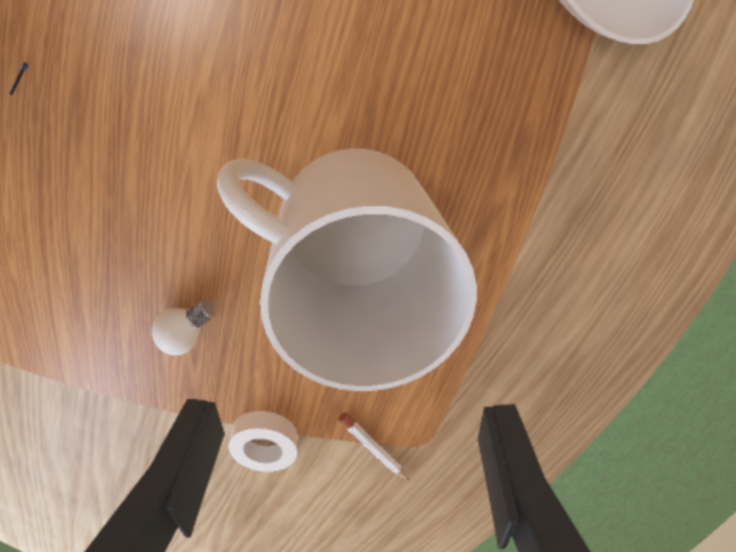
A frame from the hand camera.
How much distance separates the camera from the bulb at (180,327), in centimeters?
26.8 centimeters

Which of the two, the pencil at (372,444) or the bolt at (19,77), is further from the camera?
the pencil

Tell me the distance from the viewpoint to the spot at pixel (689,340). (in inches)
60.1 inches

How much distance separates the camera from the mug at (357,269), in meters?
0.283 meters

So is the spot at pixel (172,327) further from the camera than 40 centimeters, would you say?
no

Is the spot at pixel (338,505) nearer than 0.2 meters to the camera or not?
no

